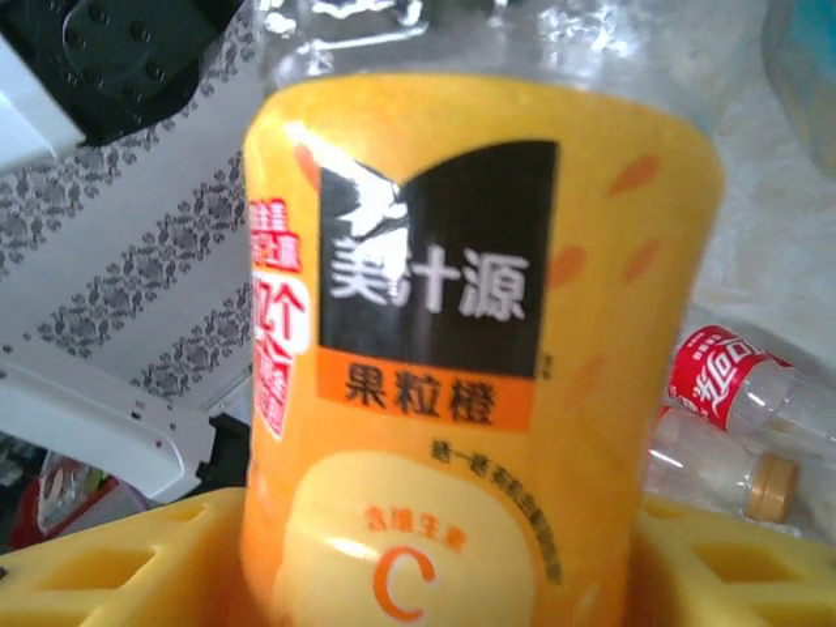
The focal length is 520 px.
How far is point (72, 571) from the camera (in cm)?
6.9
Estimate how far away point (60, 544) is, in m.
0.07
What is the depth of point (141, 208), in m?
0.61
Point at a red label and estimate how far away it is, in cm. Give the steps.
Location: (715, 359)
Endpoints: (700, 414), (743, 340)
Span in pixels = sqrt((743 - 700)**2 + (414 - 340)**2) = 86 px
Physical span ~ 5.4 cm
Depth = focal length * physical span / span in pixels = 520 * 5.4 / 86 = 32.7 cm
